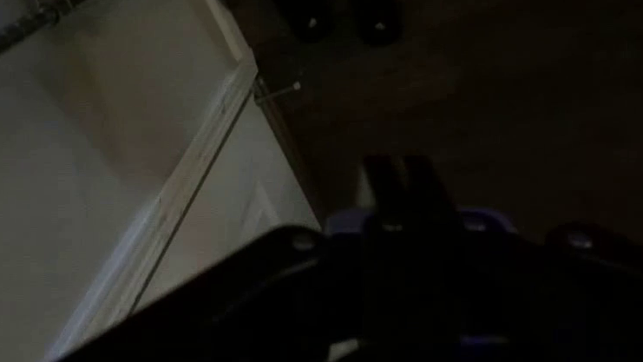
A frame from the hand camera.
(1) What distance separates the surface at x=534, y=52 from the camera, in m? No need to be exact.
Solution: The surface at x=534, y=52 sits about 1.26 metres away.
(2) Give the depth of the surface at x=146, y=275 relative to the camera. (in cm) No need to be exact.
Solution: Close to 75 centimetres.
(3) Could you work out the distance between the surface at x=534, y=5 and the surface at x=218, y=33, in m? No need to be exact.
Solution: That's roughly 0.60 metres.
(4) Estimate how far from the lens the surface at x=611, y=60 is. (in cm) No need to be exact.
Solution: Around 125 centimetres.
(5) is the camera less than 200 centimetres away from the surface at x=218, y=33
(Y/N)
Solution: Y
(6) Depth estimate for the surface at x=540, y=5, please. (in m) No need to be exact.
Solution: I'd say 1.21 metres.
